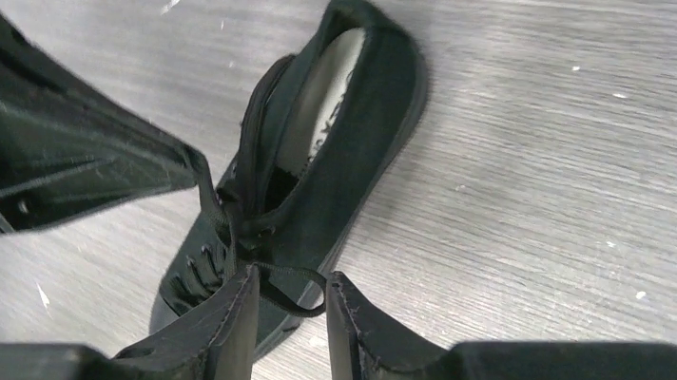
Q1. side-to-side offset of the shoe at (337,103) from fingertips
I need it in millimetres.
A1. right by 21

Q2. i need the depth for the shoe at (337,103)
I need it in millimetres.
A2. 193

